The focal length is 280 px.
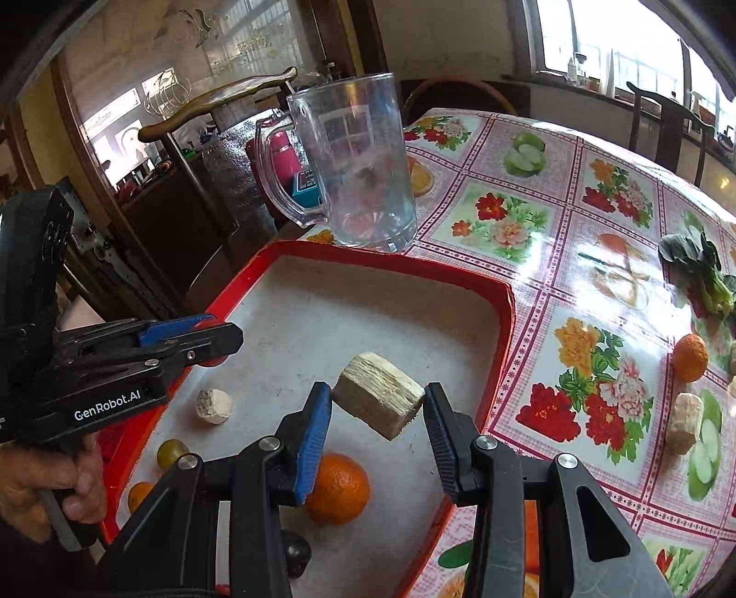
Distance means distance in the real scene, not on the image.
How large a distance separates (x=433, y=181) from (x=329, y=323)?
19.7 cm

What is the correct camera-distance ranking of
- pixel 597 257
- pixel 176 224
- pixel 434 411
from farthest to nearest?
1. pixel 176 224
2. pixel 597 257
3. pixel 434 411

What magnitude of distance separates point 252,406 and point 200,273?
28.6 centimetres

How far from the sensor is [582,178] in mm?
227

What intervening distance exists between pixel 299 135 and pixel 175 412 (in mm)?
233

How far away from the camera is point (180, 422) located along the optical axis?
0.552 ft

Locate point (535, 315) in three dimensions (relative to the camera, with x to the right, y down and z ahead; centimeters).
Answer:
(11.1, -0.1, 17.4)

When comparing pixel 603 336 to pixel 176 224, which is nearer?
pixel 603 336

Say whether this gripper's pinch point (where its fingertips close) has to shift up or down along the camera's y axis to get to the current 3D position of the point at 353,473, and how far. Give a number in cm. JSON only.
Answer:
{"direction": "down", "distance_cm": 3.3}

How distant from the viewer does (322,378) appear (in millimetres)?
173

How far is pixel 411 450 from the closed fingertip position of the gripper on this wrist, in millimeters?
39

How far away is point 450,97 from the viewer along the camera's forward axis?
3.905 feet

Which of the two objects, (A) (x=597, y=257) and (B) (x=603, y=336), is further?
(A) (x=597, y=257)

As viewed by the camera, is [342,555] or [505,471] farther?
[342,555]

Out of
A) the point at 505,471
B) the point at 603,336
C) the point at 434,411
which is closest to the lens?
the point at 505,471

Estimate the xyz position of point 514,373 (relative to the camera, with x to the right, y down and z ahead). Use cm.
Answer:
(8.3, 3.4, 15.3)

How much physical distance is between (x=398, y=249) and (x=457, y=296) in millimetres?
82

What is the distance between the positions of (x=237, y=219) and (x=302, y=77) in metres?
0.914

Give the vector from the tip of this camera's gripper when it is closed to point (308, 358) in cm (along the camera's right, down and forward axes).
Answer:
(-4.6, -0.9, 5.5)

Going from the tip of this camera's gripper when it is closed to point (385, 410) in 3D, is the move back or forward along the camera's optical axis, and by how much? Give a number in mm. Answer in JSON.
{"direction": "back", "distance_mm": 24}

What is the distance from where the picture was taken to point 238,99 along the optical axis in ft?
1.509

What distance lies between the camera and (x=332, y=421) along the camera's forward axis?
0.154 m

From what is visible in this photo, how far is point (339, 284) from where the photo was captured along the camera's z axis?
215mm

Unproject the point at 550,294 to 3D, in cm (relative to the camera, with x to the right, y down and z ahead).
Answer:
(13.1, -1.6, 18.2)

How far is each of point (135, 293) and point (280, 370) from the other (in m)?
1.075

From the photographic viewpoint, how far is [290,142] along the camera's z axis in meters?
0.327

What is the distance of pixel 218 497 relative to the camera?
60 millimetres
